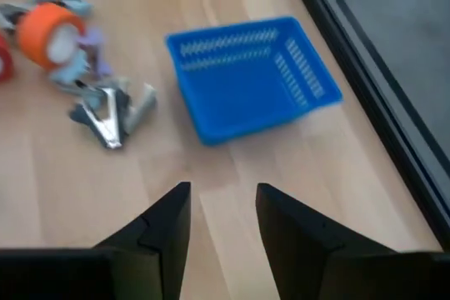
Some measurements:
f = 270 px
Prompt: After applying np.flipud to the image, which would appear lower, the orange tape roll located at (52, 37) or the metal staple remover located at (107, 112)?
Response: the orange tape roll

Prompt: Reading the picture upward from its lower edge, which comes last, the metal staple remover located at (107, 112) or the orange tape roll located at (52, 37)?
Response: the orange tape roll

